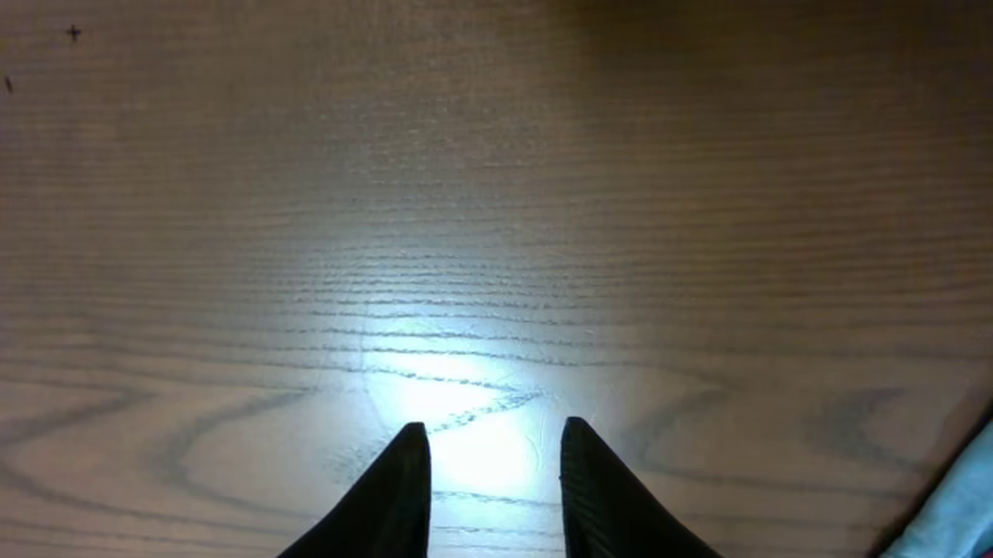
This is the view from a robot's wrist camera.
To be aimed dead at the pale blue-grey garment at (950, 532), I should move in my camera view down.
To be level with the pale blue-grey garment, the gripper must still advance 4 inches.
The lateral move that lines the hand up with the pale blue-grey garment is 8 inches to the right.
